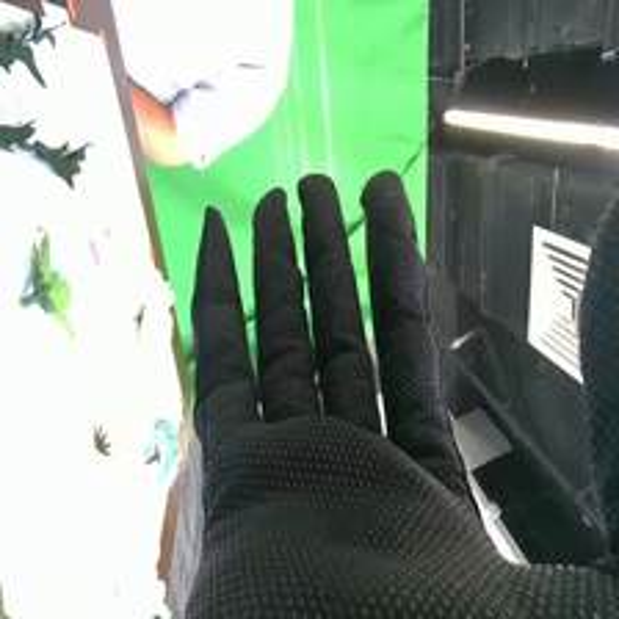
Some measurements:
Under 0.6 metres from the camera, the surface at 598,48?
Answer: no
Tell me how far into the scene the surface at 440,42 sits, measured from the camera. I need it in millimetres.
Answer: 2016 millimetres
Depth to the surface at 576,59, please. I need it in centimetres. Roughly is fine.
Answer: 136 centimetres
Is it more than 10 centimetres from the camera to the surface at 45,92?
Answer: yes
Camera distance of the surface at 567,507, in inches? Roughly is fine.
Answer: 88 inches
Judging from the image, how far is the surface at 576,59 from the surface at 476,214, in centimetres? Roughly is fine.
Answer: 66 centimetres
